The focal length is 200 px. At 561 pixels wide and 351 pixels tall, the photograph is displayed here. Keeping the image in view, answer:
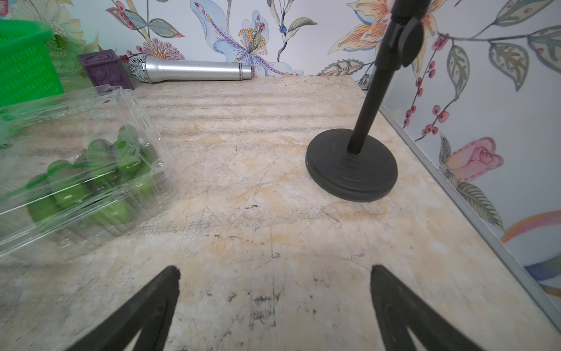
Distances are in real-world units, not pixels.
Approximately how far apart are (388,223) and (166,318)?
20.9cm

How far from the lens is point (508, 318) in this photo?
156mm

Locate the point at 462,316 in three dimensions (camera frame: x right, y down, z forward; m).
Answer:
(0.149, 0.109, 0.155)

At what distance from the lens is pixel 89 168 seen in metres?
0.20

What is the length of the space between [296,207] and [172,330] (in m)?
0.14

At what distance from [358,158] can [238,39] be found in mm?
320

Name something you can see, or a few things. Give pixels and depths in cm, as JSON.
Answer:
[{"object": "black stand", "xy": [351, 163], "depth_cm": 24.5}]

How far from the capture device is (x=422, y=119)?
37.2cm

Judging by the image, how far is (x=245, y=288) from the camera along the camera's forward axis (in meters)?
0.16

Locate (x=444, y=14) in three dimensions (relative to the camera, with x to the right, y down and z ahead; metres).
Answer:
(0.286, -0.238, 0.326)

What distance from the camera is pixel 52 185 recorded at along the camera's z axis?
178 mm

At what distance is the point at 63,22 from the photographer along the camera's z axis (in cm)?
35.3

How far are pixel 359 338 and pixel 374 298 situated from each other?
76 mm

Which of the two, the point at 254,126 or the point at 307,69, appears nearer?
the point at 254,126

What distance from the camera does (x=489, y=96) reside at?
0.26 m

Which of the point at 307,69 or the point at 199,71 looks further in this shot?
the point at 307,69

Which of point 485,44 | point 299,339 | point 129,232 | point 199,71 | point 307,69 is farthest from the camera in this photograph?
point 307,69

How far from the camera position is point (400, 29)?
15.4 centimetres
